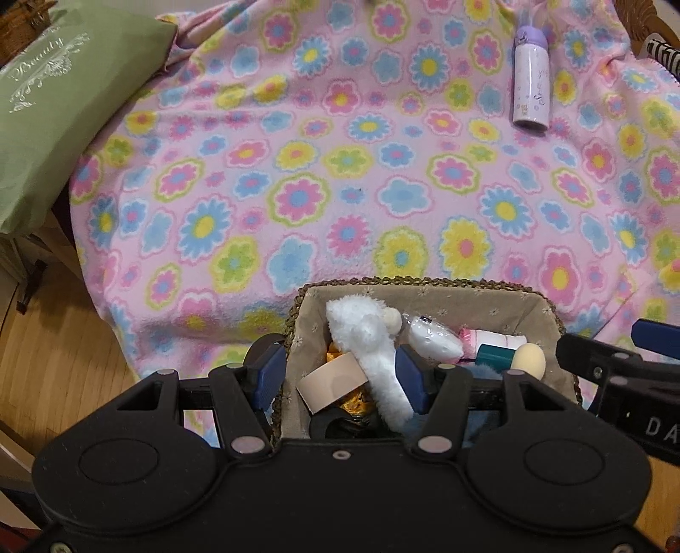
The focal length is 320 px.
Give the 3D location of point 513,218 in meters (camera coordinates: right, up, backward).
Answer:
(0.188, 0.065, -0.310)

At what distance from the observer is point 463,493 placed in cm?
4.5

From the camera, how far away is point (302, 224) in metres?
0.313

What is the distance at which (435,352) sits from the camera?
24.5cm

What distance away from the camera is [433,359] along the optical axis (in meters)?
0.247

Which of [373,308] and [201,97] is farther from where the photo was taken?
[201,97]

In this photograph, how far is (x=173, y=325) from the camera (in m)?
0.286

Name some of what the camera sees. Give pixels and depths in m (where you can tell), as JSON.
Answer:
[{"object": "lilac bottle", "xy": [530, 81], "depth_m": 0.369}, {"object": "pink flowered blanket", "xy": [383, 179], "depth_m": 0.354}, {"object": "cloth-lined woven basket", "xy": [429, 284], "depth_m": 0.265}, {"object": "pink-and-white roll", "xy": [493, 340]}, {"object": "white wrapped packet", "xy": [432, 338], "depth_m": 0.244}, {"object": "beige tape roll", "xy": [334, 383], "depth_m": 0.203}]

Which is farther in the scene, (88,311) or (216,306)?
(88,311)

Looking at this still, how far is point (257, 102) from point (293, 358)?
0.412m

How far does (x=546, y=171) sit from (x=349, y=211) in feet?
0.965

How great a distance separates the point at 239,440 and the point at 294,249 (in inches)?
9.70

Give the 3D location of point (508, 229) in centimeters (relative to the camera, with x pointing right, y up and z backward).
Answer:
(17.4, 5.0, -30.0)

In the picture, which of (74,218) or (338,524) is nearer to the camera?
(338,524)

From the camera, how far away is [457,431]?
6.3 cm

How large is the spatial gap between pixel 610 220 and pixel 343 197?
357 mm

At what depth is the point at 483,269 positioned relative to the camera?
28.1 cm

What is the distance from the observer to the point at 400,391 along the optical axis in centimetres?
19.3
